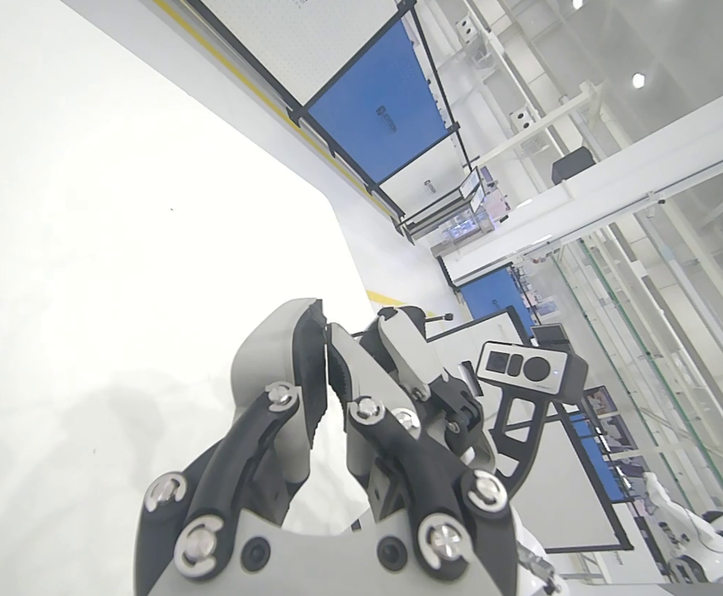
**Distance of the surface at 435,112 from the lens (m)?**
2.771 meters.

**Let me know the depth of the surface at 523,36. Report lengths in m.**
I'd estimate 4.636 meters.

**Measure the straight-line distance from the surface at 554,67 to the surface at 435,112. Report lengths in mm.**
Somewhere around 2784 millimeters.

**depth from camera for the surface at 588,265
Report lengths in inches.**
Approximately 156.7 inches.

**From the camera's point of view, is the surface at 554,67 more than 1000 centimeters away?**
no

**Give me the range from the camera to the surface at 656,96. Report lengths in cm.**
Approximately 369.8 centimeters.

